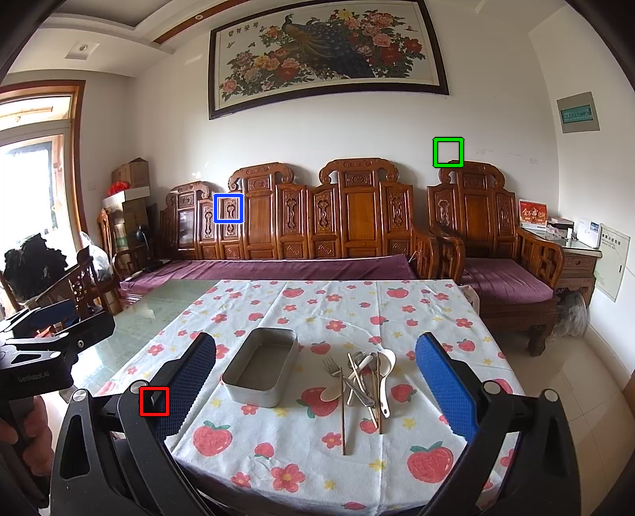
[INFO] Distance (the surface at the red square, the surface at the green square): 5.9 feet
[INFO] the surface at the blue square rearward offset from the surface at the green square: 1.3 feet
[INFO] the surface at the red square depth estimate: 0.2 feet
